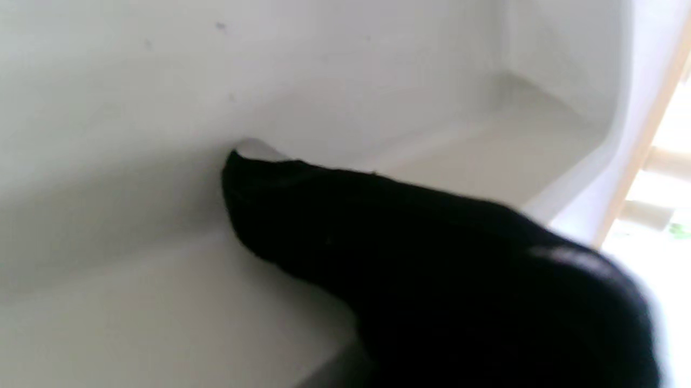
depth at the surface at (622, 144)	289 mm.
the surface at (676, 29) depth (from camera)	225 mm.
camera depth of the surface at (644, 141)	276 mm.
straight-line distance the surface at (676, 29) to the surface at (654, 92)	52 mm.
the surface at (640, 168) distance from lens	285 mm.
